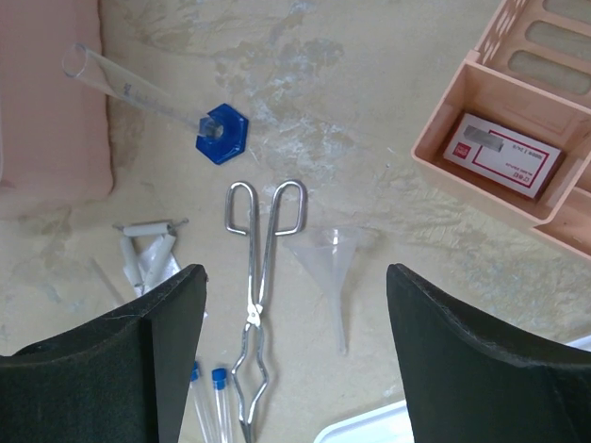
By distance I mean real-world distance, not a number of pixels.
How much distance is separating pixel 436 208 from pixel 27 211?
1.304 ft

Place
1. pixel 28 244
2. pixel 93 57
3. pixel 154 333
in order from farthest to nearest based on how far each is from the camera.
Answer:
pixel 28 244 → pixel 93 57 → pixel 154 333

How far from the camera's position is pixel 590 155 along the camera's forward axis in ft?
0.69

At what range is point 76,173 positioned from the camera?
380mm

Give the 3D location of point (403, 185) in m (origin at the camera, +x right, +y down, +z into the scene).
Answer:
(0.087, -0.029, 0.329)

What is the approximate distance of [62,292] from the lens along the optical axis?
17.89 inches

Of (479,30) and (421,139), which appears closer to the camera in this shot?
(421,139)

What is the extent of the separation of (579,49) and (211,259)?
337mm

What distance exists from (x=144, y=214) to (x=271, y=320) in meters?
0.17

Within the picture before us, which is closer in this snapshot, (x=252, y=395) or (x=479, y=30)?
(x=479, y=30)

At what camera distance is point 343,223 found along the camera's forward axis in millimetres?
345

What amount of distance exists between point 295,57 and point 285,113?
5.2 centimetres

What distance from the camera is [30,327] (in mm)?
470

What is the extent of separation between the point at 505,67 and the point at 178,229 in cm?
31.4

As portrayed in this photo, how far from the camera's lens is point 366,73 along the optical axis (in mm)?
346

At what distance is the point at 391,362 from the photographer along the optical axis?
1.060 feet

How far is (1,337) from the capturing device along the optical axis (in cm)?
48.6

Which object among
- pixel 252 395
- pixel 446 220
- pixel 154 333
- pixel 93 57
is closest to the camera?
pixel 154 333

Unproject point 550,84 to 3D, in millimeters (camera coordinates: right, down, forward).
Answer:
(184, -99, 292)

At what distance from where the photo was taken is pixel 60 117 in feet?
1.21

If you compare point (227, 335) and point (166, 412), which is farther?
point (227, 335)

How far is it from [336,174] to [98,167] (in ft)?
0.79

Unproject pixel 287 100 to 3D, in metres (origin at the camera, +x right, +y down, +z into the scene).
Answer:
(-0.008, -0.109, 0.370)
